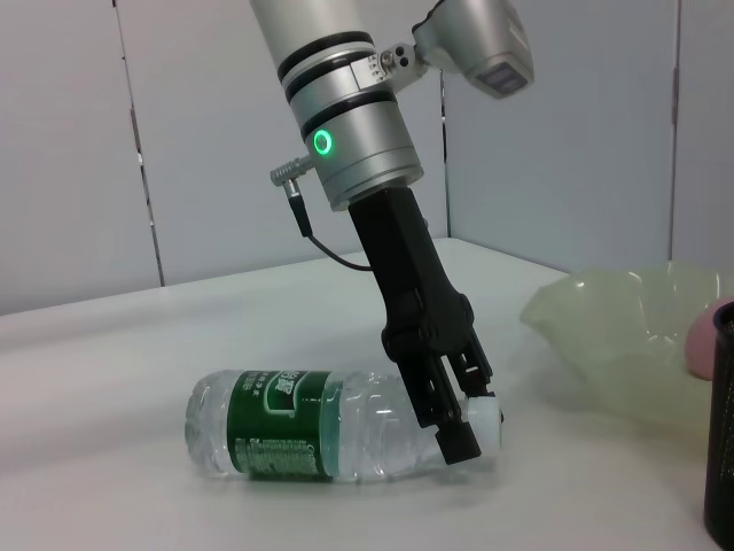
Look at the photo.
Straight-line distance, the white cap seen at [490, 417] to the bottle seen at [288, 439]: 11.0 cm.
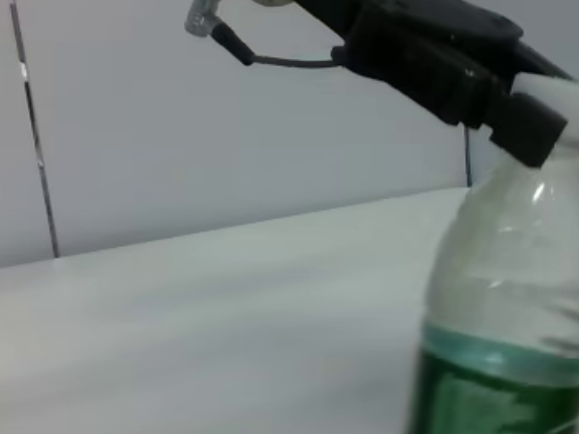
Straight-line distance, pixel [412, 275] to the bottle seen at [507, 393]: 39.8 cm.
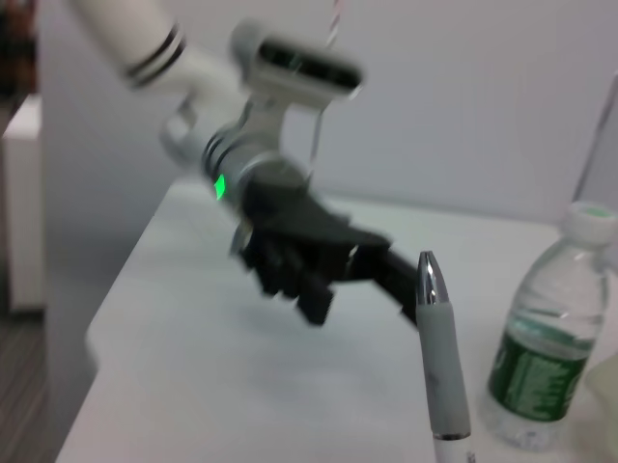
Straight-line distance, the bottle seen at [550, 377] to pixel [59, 335]: 82.1 cm.
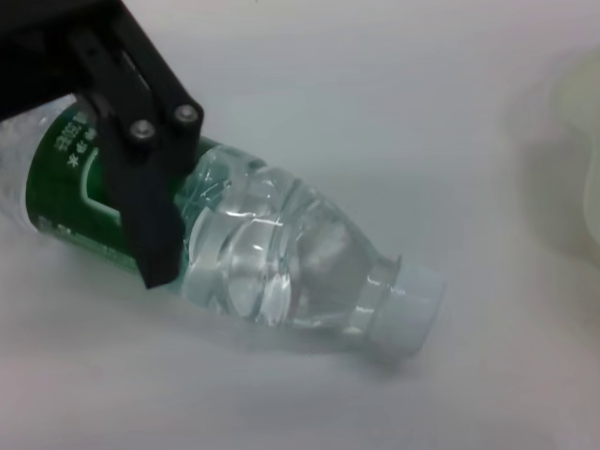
Straight-line distance, the bottle seen at [256, 255] to pixel [472, 338]: 10.0 cm.
